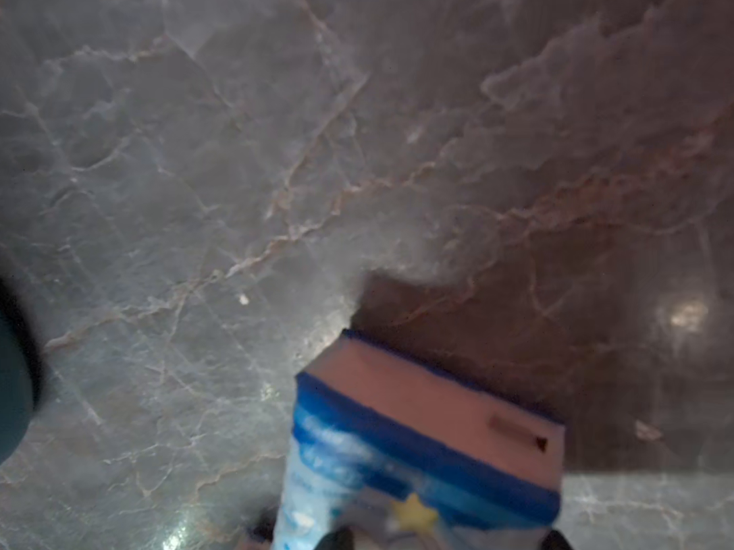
Q1. Need depth of the light blue packet @ [413, 465] from the camera. Answer in centimetres.
A1. 8 centimetres.

Q2. Assess if point [397, 24] is at a larger distance from the camera than point [136, 179].
A2. No.

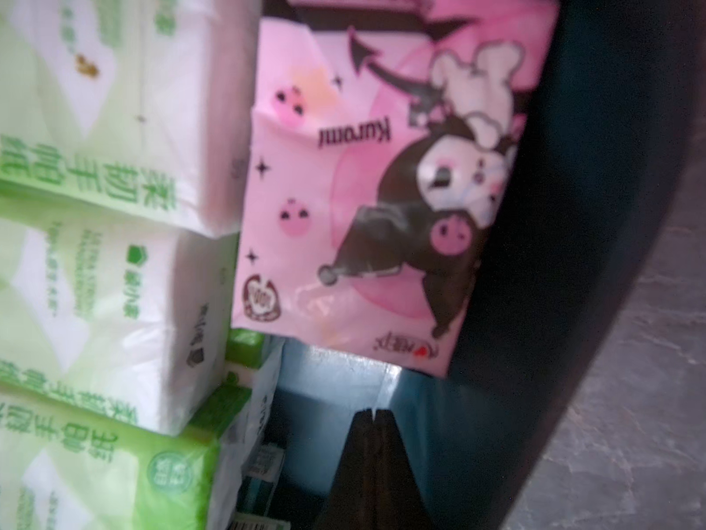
Q3. Need depth of point [107, 277] from the camera. Answer in centimetres.
A3. 7 centimetres.

Q4. Assess if point [678, 257] is at a larger distance from the camera than the pink cartoon packet @ [356, 192].
A4. Yes.

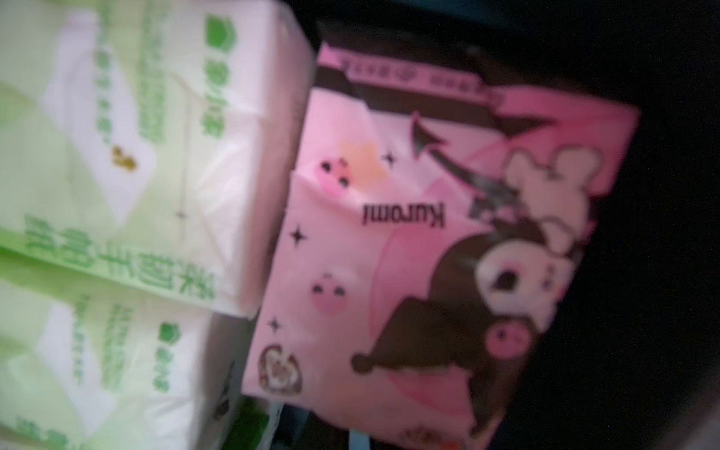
Q5. Need depth of point [223, 50] from the camera. Answer in centimetres.
A5. 4 centimetres.

Q6. Assess if point [206, 202] is at a larger distance from the camera than point [232, 393].
A6. No.

